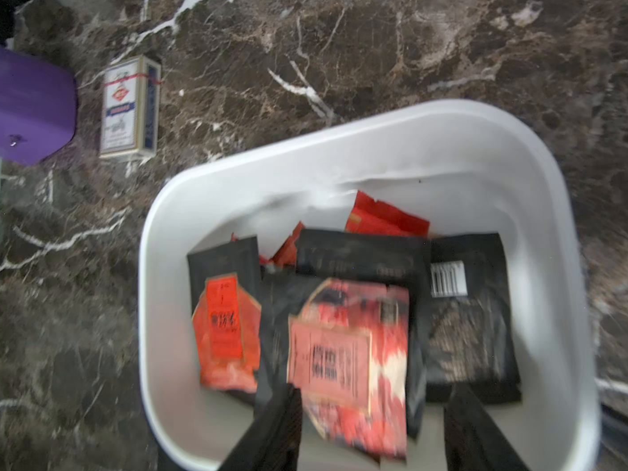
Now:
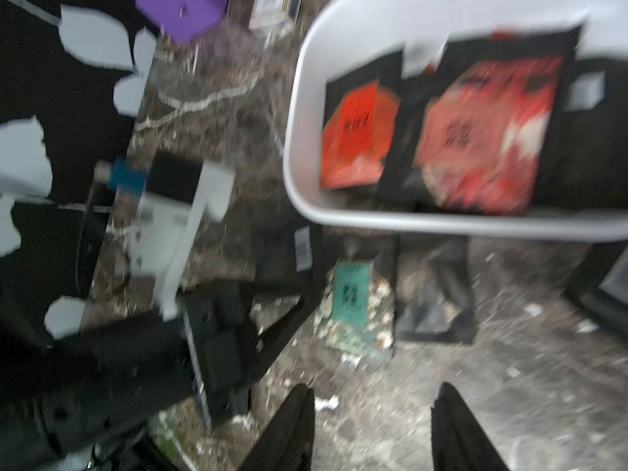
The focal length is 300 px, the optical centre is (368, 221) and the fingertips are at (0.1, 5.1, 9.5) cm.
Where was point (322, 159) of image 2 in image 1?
[197, 350]
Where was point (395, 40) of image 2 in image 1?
[256, 197]
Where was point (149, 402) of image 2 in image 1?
out of view
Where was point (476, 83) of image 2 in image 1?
[331, 304]
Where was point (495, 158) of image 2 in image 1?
[365, 396]
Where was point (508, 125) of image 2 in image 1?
[371, 359]
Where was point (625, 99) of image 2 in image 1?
[494, 281]
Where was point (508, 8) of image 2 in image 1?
[367, 168]
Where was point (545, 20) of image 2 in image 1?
[408, 175]
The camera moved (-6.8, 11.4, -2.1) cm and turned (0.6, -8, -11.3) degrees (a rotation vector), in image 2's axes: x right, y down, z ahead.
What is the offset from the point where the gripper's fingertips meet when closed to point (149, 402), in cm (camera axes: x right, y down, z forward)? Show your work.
Same point in image 1: out of view, so can't triangulate
Depth ≈ 14.8 cm
Right of the camera ≈ -10.9 cm
Down from the camera ≈ 8.4 cm
Offset = (right, down, depth) - fingertips = (-10.9, 8.4, 14.8) - (0.1, 5.1, 9.5) = (-11.0, 3.3, 5.3) cm
Would the fingertips close on that exact spot? no
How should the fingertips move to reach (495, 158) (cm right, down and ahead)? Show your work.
Same point in image 1: (365, 396)
Lens distortion: small
Without the rotation = (365, 396) rotated by (-0.6, 8, 11.3) degrees = (372, 400)
Parallax in y = 400 - 158 = 242 px
Pixels from centre = 400 - 221 = 179 px
Depth = (focal length × move down - pixels from centre × move ahead) / parallax = (300 × 11.4 - 179 × (-2.1)) / 242 = (3420 - (-375.9)) / 242 = 3795.9 / 242 = 15.7 cm
Right of the camera ≈ 6.7 cm
Down from the camera ≈ -3.1 cm
Offset = (right, down, depth) - fingertips = (6.7, -3.1, 15.7) - (0.1, 5.1, 9.5) = (6.6, -8.2, 6.2) cm
Would the fingertips close on that exact spot? no
